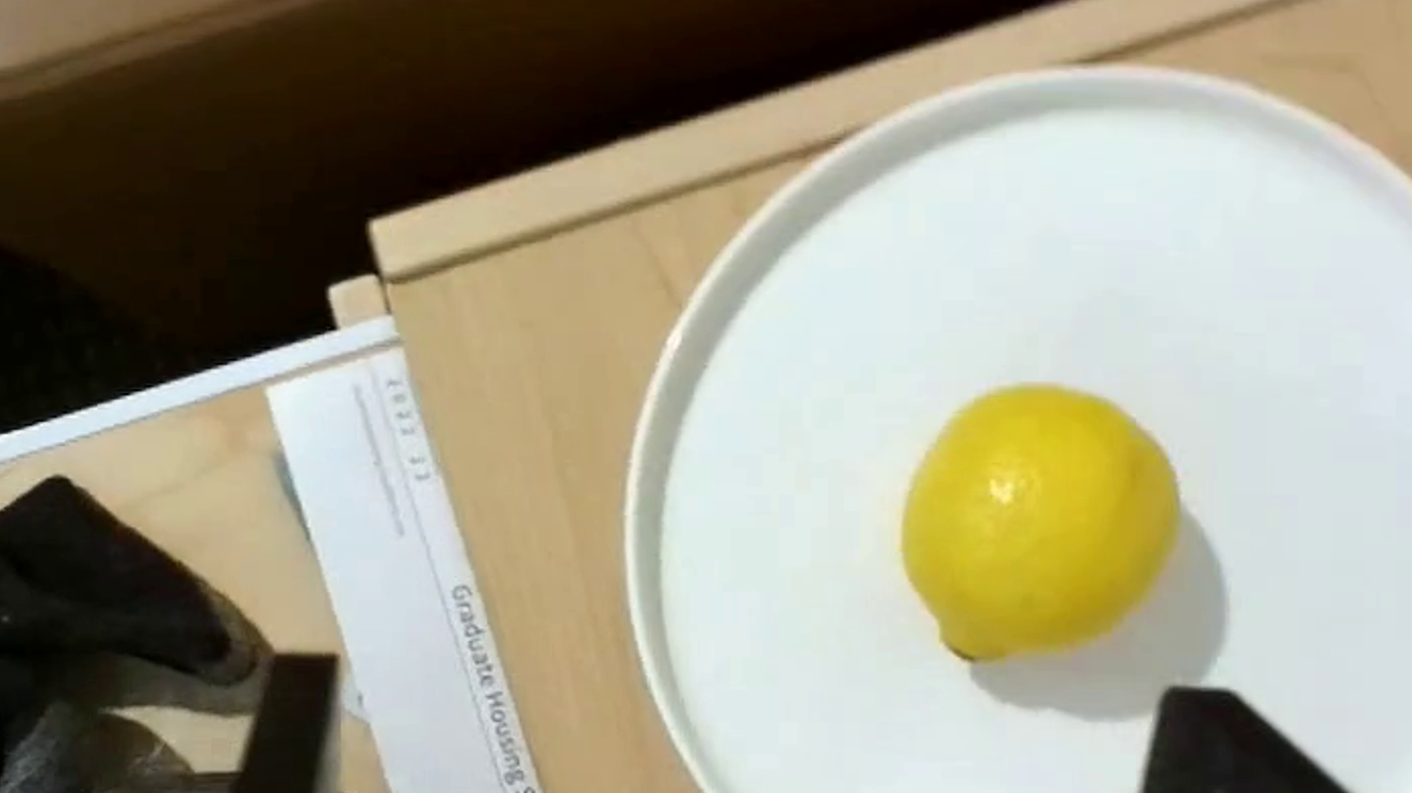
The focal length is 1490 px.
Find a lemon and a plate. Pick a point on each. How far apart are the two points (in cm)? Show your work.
Lemon: pixel (1039, 518), depth: about 37.3 cm
Plate: pixel (1317, 404), depth: about 42.8 cm
Difference across the image: about 10.6 cm
Depth difference = 42.8 - 37.3 = 5.5 cm
Distance = sqrt(difference across the image^2 + depth difference^2) = sqrt(10.6^2 + 5.5^2) = 11.9 cm
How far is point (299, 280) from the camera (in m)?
0.859
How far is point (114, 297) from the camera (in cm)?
78.4
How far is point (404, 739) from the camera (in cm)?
48.1
